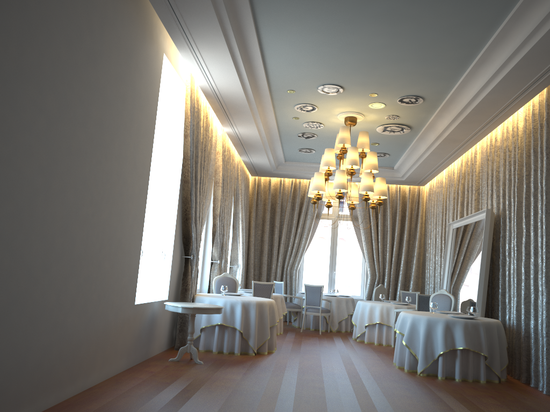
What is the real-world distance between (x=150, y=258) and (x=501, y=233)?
5.74m

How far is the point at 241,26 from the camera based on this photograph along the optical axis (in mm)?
5887

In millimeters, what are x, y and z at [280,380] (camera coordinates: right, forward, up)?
(68, 5746, -2109)

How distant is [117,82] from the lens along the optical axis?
4.95 m

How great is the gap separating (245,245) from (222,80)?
22.0ft

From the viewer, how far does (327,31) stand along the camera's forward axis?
597 cm

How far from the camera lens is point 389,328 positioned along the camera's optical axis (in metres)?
9.78

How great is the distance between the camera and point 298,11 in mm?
5569

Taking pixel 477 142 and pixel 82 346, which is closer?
pixel 82 346

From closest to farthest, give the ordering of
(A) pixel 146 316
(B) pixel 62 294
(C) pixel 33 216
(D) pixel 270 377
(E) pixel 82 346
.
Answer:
(C) pixel 33 216
(B) pixel 62 294
(E) pixel 82 346
(D) pixel 270 377
(A) pixel 146 316

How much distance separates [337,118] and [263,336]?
4317 millimetres

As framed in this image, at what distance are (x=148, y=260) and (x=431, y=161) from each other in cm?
676

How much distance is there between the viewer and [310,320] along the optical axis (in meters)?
11.8

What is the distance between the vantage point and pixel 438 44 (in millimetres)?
6090

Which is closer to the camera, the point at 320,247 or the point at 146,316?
the point at 146,316

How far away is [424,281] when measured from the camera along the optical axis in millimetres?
13229

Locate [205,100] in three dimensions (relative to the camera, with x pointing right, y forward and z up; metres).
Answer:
(-1.23, 8.42, 1.87)

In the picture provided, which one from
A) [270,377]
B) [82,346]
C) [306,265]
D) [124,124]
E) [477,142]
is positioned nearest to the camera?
[82,346]

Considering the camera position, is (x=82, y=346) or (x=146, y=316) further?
(x=146, y=316)

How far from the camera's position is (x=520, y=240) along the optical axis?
734cm

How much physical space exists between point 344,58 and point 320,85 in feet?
3.33

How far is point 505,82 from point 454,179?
4.73 metres

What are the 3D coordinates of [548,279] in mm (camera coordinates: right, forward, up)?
(3615, 6304, -977)
